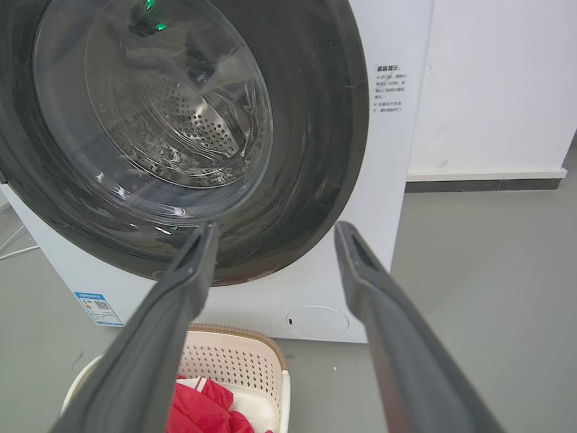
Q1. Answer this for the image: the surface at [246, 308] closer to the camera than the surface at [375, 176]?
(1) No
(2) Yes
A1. (1)

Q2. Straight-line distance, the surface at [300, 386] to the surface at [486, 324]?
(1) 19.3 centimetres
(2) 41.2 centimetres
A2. (2)

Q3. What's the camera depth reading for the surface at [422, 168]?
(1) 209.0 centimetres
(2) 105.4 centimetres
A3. (2)

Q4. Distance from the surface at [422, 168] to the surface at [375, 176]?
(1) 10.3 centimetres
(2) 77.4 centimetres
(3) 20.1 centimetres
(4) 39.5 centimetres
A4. (2)

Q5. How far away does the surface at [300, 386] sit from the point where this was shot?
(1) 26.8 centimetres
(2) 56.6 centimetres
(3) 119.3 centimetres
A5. (2)

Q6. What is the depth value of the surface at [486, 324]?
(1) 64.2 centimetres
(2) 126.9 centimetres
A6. (1)

